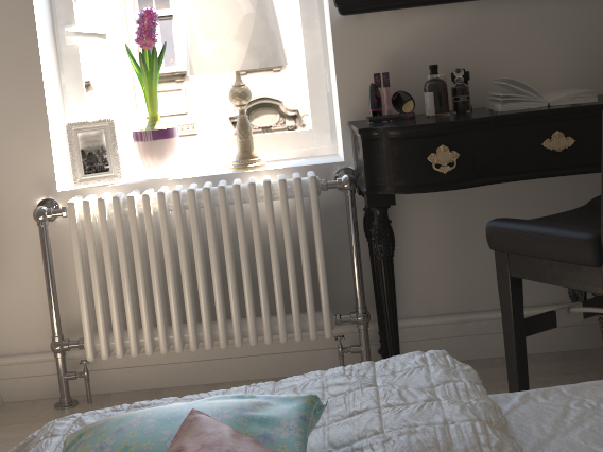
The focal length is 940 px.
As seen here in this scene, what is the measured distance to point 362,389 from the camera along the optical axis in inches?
55.5

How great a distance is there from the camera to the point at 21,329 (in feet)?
10.2

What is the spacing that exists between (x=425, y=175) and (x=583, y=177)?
72 centimetres

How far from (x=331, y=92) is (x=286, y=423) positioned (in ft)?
7.51

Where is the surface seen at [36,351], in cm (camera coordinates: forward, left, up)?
(313, 89, -42)

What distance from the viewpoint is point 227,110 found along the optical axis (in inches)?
129

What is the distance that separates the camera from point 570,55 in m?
3.03

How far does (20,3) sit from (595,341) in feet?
7.11

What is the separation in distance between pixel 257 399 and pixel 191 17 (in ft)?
6.60

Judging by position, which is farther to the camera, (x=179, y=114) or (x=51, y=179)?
(x=179, y=114)

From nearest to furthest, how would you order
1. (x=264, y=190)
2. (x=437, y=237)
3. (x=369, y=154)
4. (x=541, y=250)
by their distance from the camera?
(x=541, y=250) < (x=369, y=154) < (x=264, y=190) < (x=437, y=237)

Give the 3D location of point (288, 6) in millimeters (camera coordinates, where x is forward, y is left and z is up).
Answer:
(3218, 45, 762)

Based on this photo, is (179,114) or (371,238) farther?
(179,114)

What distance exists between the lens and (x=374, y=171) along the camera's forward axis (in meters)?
2.72

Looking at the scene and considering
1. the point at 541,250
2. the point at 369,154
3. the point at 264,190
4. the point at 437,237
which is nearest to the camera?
the point at 541,250

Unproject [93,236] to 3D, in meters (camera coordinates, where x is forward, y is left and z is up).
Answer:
(2.91, 0.65, -0.03)

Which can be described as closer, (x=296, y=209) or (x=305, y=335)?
(x=296, y=209)

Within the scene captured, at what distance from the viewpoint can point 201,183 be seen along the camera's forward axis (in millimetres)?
3055

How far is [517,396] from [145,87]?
6.31ft

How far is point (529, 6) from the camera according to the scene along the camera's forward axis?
3001 mm

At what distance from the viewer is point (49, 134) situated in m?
3.01

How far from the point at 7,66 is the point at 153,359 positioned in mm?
1083

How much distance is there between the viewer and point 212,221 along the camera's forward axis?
2.92 m
